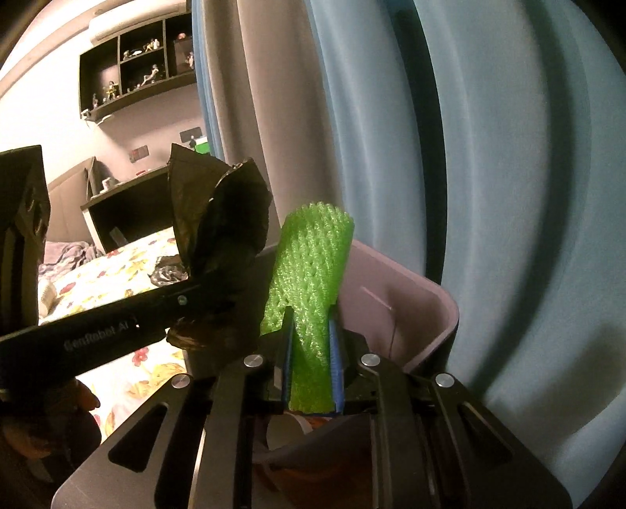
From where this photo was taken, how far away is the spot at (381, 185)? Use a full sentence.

Looking through the camera, the spot at (381, 185) is about 251 mm away.

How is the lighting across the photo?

Uneven, with a bright background and dark foreground areas.

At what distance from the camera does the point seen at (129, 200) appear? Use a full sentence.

In camera coordinates, the point seen at (129, 200) has a depth of 1287 mm.

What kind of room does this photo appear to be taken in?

It appears to be a bedroom, with a bed and a wall shelf in the background.

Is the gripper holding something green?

Yes, a bright green, bumpy-textured item is between its jaws.

